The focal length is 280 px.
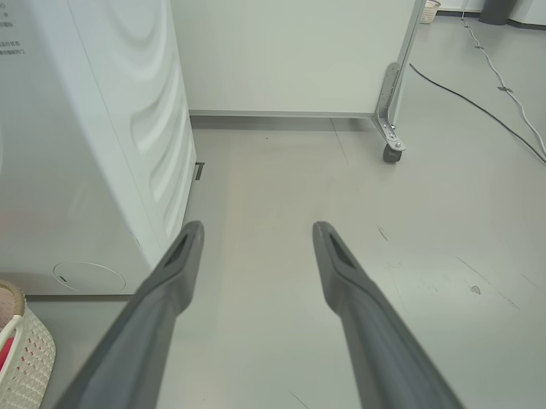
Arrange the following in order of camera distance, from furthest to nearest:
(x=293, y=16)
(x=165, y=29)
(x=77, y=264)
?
(x=293, y=16), (x=165, y=29), (x=77, y=264)

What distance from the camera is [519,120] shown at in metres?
1.103

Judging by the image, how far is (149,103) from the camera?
1.451 feet

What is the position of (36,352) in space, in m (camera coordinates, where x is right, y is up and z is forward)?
(-0.334, -0.209, 0.339)

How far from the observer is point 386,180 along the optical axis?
80.0 centimetres

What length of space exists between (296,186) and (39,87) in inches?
24.05

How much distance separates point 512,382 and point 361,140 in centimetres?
72.9

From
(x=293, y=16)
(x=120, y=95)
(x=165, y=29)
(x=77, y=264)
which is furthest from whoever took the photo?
(x=293, y=16)

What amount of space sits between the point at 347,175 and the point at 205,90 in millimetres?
486

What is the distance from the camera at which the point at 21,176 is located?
0.281 meters

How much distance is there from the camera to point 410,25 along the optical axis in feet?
2.478

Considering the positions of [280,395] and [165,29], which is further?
[165,29]

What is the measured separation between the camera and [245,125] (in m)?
1.044

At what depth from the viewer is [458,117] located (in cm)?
111.3

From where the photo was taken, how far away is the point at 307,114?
911mm

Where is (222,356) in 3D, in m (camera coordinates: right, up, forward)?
(-0.085, -0.250, 0.434)

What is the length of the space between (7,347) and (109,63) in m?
0.377

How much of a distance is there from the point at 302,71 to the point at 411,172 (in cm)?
41.8

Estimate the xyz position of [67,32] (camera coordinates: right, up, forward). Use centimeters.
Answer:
(-18.1, 15.3, 23.4)

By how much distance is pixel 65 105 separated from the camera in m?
0.240

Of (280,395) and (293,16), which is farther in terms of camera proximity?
(293,16)

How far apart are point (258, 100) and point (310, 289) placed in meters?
0.597

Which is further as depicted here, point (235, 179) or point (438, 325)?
point (235, 179)
